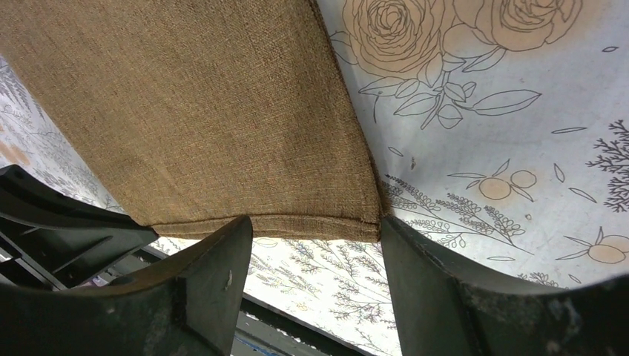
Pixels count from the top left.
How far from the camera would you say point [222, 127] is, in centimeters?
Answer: 18.1 centimeters or so.
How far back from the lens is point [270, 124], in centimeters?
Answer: 16.3 centimeters from the camera.
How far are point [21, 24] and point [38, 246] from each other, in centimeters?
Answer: approx 16.3 centimeters
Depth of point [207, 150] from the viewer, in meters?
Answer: Close to 0.198 meters.
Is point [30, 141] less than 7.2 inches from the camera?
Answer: no
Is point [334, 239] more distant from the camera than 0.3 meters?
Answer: no
